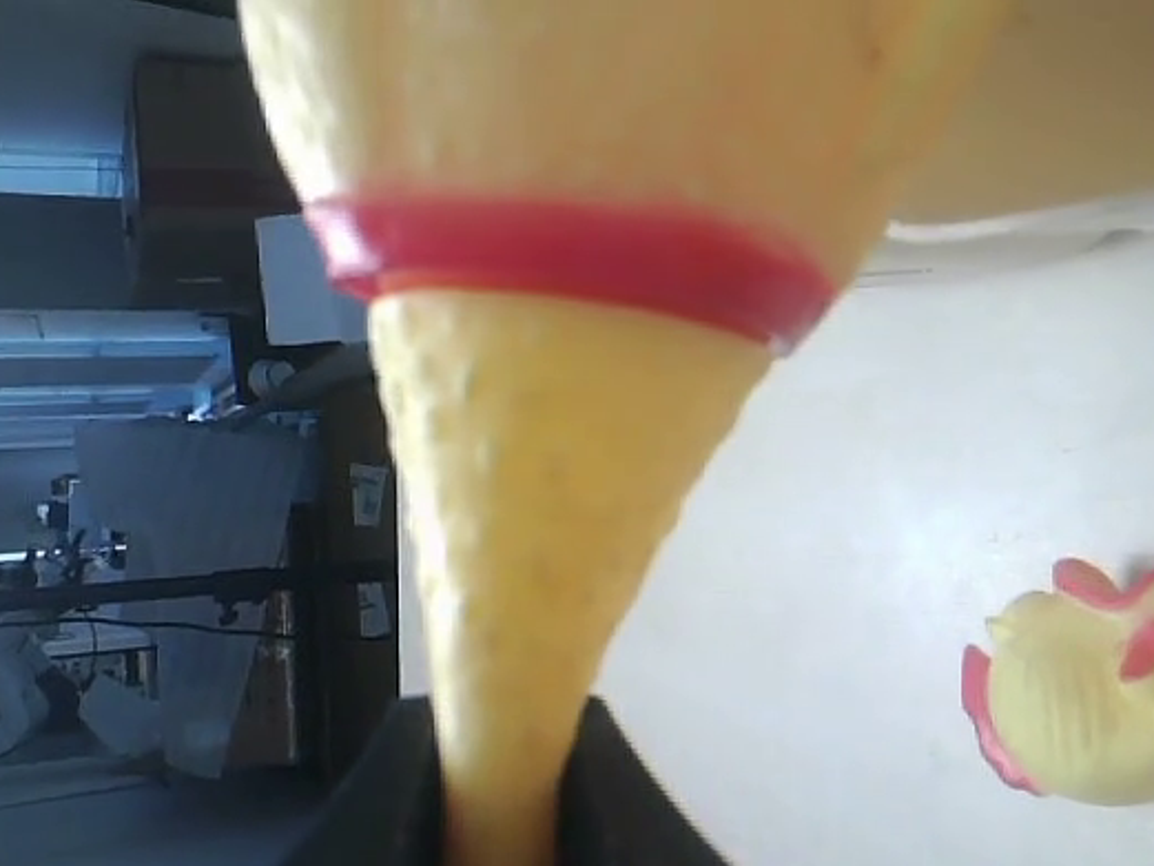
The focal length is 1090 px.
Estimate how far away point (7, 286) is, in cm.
247.7
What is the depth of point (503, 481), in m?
0.088
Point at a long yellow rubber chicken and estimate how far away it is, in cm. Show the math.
Pixel: (1088, 700)
Edge pixels: (1086, 563), (1086, 800)
Apparent size = 800 - 563 = 237 px
Physical size ~ 5.8 cm
Distance from the camera = focal length * physical size / apparent size = 1090 * 5.8 / 237 = 26.7 cm
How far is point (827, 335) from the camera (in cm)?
38.9
